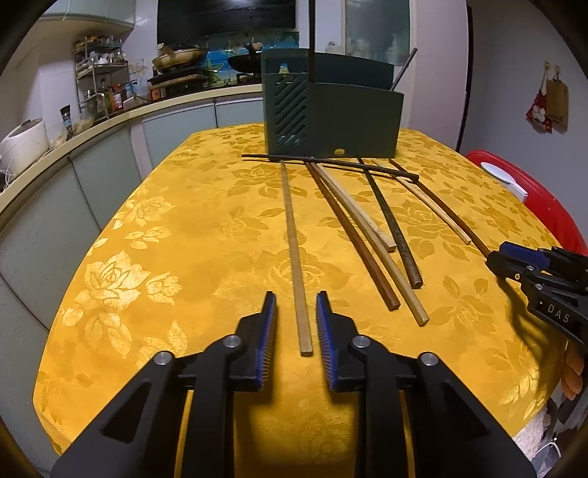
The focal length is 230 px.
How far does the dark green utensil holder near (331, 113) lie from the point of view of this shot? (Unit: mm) approximately 269mm
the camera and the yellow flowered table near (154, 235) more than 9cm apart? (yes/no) yes
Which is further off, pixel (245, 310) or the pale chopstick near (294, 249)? the pale chopstick near (294, 249)
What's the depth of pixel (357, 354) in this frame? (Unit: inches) approximately 2.8in
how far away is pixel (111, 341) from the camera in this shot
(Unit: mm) approximately 101mm
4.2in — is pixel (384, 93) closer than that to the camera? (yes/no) no
